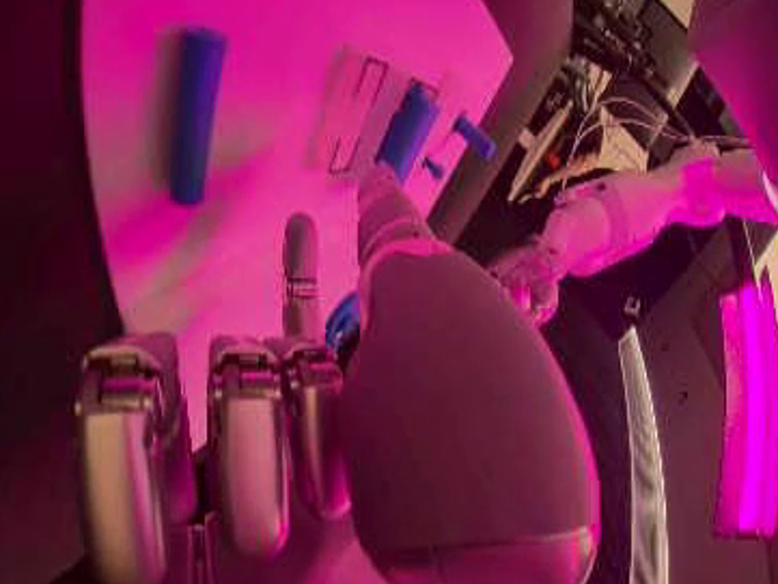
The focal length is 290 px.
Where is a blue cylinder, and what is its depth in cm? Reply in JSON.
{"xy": [199, 54], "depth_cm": 6.5}
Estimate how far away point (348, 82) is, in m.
0.136
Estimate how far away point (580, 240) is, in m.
0.359
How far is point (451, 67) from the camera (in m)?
0.196
